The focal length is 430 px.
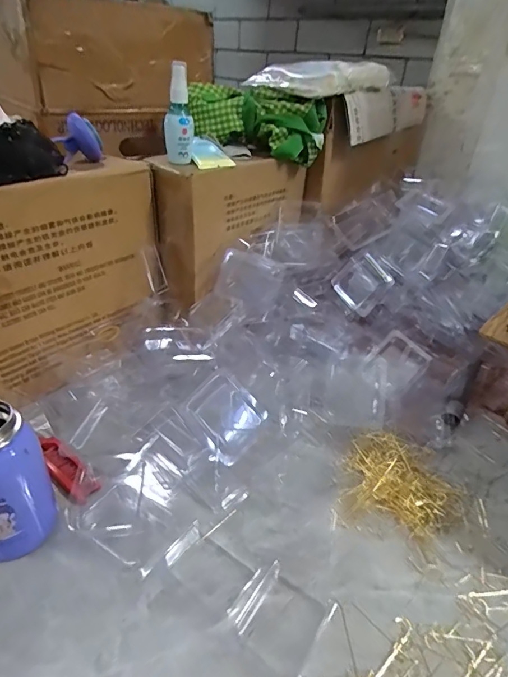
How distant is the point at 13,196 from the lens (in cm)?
46.6

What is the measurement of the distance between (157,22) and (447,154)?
638mm

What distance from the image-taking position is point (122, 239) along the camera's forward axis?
58.7 centimetres

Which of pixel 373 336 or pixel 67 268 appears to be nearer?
pixel 67 268

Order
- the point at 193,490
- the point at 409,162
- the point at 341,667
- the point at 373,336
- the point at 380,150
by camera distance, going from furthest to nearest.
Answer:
the point at 409,162 > the point at 380,150 > the point at 373,336 > the point at 193,490 > the point at 341,667

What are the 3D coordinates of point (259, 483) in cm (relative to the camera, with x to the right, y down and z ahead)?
(0.7, 16.3, 48.3)

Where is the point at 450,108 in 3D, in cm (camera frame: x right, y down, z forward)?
(41.5, -48.6, 90.7)

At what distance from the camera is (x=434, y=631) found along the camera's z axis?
0.365m

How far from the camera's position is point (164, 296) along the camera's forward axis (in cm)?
65.5

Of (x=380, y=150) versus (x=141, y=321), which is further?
(x=380, y=150)

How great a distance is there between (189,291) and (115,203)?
159 mm

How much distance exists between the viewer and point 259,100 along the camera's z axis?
677mm

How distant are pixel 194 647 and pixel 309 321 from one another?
0.446 metres

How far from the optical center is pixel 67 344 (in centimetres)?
58.9

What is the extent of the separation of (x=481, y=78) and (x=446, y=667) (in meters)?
0.960

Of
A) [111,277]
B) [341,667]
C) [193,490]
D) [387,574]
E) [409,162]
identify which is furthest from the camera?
[409,162]

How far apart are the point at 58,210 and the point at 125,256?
0.115 metres

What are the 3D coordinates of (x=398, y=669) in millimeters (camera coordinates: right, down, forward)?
(113, 261, 338)

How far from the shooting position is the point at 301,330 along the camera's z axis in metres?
0.667

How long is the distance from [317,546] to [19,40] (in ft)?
2.720

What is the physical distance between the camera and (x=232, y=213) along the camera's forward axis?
652mm

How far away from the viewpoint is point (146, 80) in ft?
2.404

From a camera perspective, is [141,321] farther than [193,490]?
Yes
